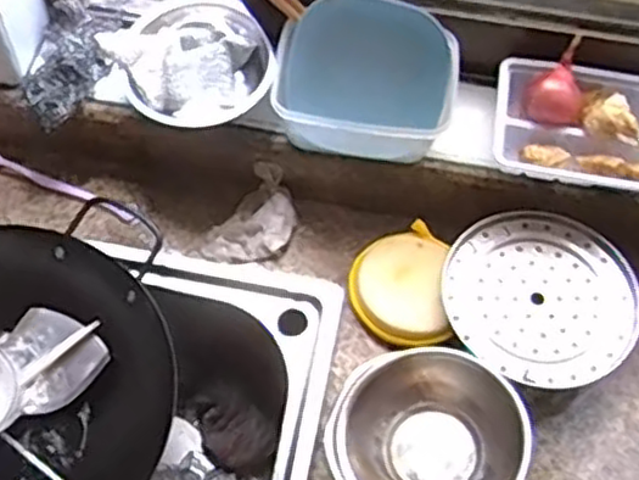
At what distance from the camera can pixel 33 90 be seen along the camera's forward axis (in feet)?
2.474

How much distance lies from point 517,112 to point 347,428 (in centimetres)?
32.5

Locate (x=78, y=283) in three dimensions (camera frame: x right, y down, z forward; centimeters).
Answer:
(-23.2, 4.2, 77.5)

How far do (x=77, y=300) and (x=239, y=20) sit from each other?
311 millimetres

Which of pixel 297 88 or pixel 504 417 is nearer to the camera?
pixel 504 417

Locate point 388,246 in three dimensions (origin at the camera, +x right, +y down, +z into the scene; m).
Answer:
(0.066, 0.006, 0.774)

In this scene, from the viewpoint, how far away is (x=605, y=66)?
0.763 meters

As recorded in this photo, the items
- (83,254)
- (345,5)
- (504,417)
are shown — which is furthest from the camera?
(83,254)

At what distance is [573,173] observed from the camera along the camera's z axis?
72.7 cm

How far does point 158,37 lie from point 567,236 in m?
0.428

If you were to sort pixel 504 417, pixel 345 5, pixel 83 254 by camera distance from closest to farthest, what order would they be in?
1. pixel 504 417
2. pixel 345 5
3. pixel 83 254

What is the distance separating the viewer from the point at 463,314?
2.356 ft

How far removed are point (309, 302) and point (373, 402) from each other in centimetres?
12.3

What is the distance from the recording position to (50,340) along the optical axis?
0.769m

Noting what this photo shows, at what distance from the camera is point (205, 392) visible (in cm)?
84.8

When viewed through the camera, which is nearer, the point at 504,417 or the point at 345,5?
the point at 504,417

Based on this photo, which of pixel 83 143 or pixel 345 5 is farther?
pixel 83 143

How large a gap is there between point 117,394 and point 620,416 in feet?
1.491

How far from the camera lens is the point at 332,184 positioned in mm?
805

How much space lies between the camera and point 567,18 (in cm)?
74.6

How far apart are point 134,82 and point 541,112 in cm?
37.1

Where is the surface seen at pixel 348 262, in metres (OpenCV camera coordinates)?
(0.028, 0.022, 0.787)

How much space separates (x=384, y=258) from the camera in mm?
766
